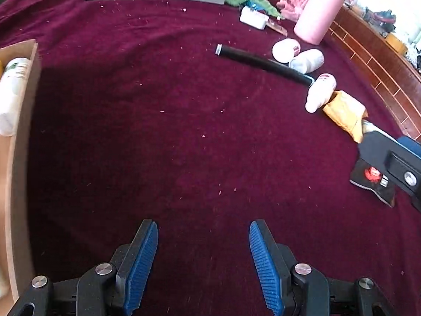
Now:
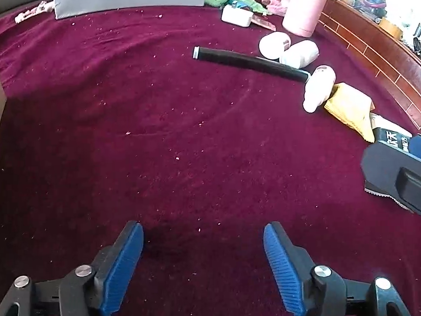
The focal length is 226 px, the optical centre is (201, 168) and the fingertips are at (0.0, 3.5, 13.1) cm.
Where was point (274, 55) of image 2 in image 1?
[284, 59]
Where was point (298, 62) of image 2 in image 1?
[305, 68]
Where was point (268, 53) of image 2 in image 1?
[279, 57]
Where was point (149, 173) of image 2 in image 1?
[180, 145]
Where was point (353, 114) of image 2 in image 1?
[347, 118]
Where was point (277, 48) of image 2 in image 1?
[288, 54]
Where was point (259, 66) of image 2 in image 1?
[271, 68]
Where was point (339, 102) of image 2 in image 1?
[336, 106]
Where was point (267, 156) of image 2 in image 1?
[273, 143]
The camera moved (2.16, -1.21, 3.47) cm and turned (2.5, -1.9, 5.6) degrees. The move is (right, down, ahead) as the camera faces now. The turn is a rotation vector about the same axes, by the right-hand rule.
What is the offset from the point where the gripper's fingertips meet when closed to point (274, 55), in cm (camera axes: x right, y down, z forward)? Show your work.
In image 1: (284, 59)
Lens distortion: too large to triangulate
Depth ≈ 25.7 cm
Right of the camera ≈ 9.4 cm
Down from the camera ≈ -14.7 cm
Offset = (right, down, depth) − fingertips = (9.4, -14.7, 25.7) − (0.0, 3.5, 13.1) = (9.4, -18.2, 12.6) cm
Between the fingers? no
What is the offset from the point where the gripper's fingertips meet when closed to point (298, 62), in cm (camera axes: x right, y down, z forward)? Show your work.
In image 1: (305, 68)
Lens distortion: too large to triangulate
Depth ≈ 24.0 cm
Right of the camera ≈ 12.0 cm
Down from the camera ≈ -13.2 cm
Offset = (right, down, depth) − fingertips = (12.0, -13.2, 24.0) − (0.0, 3.5, 13.1) = (12.0, -16.7, 10.9) cm
Between the fingers? no
